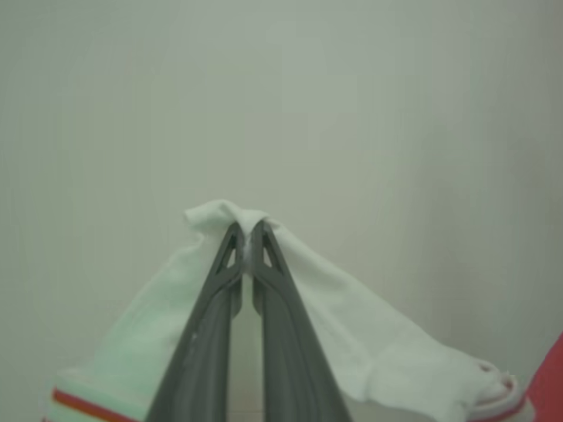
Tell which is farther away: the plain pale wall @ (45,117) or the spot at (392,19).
The spot at (392,19).
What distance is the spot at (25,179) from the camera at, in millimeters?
~286mm.
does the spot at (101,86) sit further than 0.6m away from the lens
No.
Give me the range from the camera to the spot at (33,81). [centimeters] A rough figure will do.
~31cm.
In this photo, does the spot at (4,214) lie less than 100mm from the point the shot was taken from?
No.
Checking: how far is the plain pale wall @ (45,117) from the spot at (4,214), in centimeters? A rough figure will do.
~13cm.
